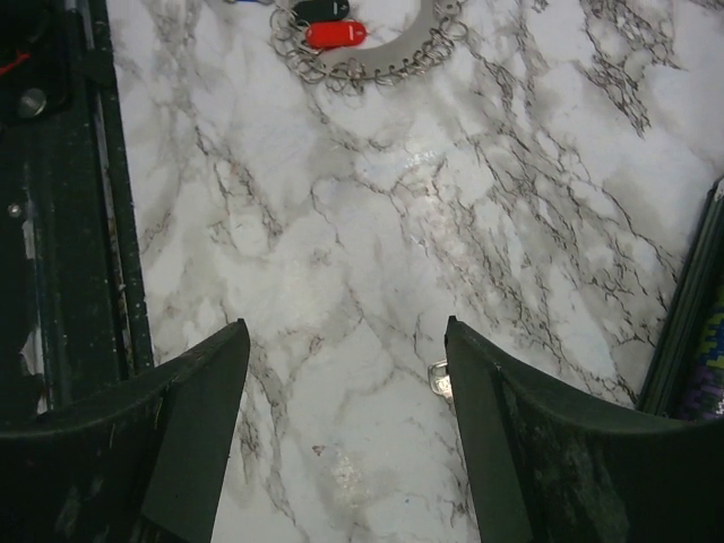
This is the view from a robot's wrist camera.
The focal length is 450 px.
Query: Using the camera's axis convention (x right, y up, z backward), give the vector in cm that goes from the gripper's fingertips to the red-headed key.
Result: (-1.3, 21.1, -20.1)
